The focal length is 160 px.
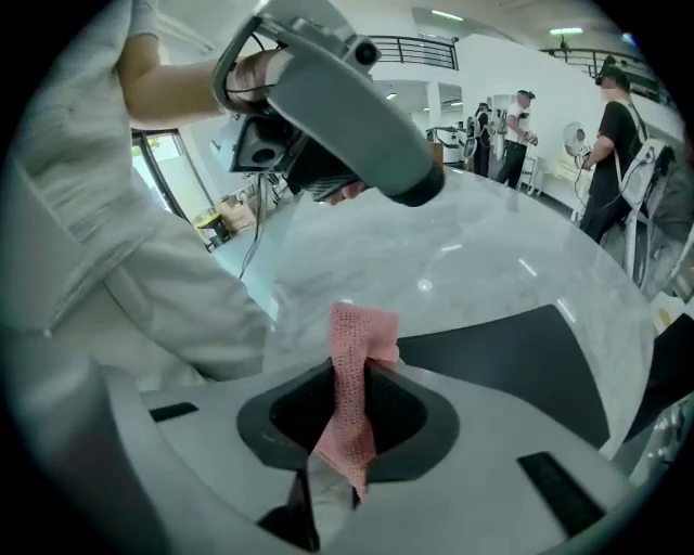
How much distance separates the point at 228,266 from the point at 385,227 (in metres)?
2.48

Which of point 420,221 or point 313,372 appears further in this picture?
point 420,221

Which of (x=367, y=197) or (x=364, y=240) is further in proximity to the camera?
(x=367, y=197)

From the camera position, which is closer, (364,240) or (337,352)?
(337,352)

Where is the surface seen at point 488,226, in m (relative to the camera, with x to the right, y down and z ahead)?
(0.262, -0.099, 0.248)

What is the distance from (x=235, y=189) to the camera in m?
2.73

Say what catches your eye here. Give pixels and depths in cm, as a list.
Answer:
- pink cloth [357, 336]: 9.5 cm

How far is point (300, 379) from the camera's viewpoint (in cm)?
7.6

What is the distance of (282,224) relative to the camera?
2575 mm

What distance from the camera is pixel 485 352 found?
0.11 m

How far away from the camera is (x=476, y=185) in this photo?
1.327ft

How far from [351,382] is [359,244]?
22.9 cm

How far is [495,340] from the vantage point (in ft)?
0.38

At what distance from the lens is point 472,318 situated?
144 millimetres

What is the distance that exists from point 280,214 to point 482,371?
358.9 cm

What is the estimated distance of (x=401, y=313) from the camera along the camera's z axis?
0.17 m

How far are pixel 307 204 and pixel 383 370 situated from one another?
0.58 m

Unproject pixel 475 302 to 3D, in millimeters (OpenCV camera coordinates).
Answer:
(139, 27, 155)
